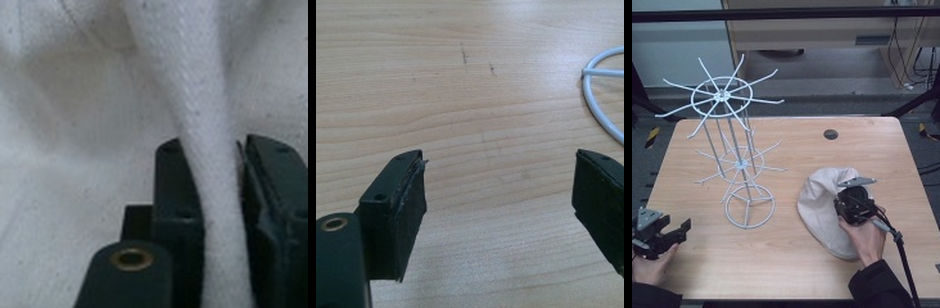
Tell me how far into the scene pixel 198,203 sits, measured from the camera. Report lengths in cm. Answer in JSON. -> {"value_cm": 8.3}
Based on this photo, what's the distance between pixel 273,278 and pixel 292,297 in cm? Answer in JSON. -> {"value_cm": 0.4}
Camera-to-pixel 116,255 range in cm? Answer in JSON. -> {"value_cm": 7.3}
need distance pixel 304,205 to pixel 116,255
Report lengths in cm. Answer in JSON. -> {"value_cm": 2.8}
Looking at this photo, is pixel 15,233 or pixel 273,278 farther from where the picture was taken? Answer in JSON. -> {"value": "pixel 15,233"}
